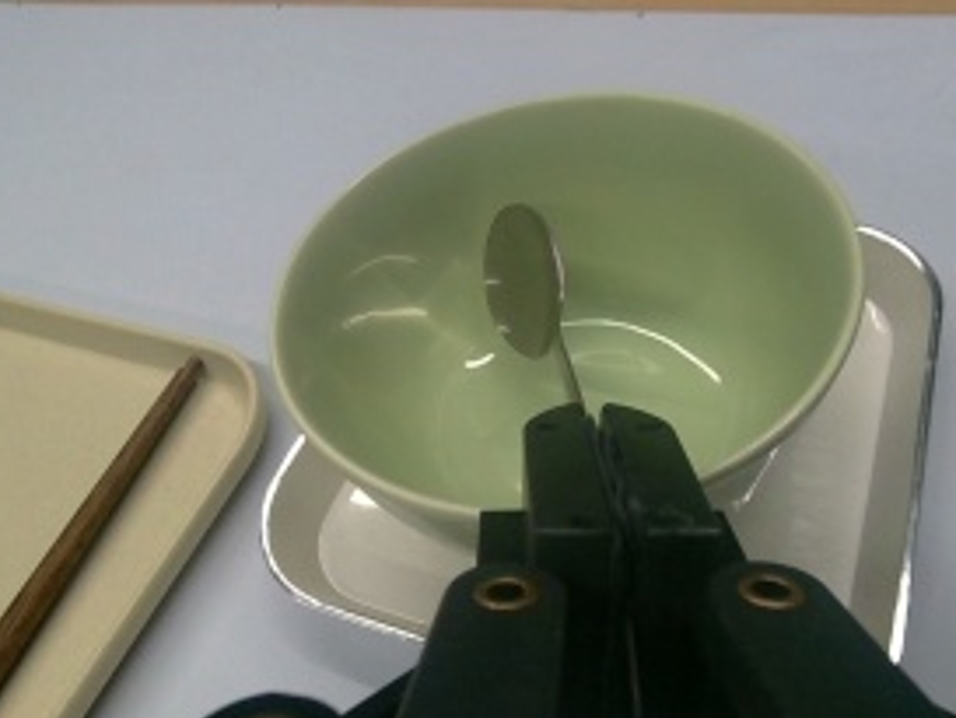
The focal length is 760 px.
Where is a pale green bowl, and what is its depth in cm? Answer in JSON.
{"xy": [695, 215], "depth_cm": 19.3}
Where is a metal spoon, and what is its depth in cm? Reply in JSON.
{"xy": [520, 260], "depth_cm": 19.4}
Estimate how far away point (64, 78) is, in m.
0.399
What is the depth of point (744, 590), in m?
0.070
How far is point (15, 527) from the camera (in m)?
0.225
